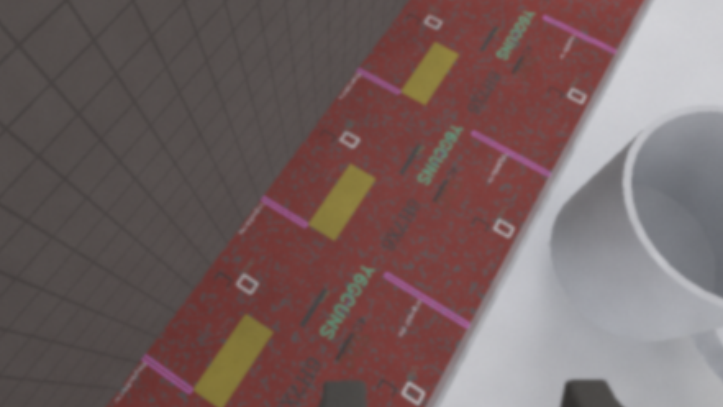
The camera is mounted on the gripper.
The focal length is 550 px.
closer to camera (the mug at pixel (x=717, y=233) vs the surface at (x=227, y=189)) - The mug at pixel (x=717, y=233)
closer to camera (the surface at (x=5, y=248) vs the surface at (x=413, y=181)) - The surface at (x=5, y=248)
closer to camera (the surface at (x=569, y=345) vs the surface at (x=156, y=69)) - The surface at (x=569, y=345)
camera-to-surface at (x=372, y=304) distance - 89.0 cm
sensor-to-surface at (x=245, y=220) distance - 93.0 cm
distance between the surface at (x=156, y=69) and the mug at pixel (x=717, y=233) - 44.3 cm
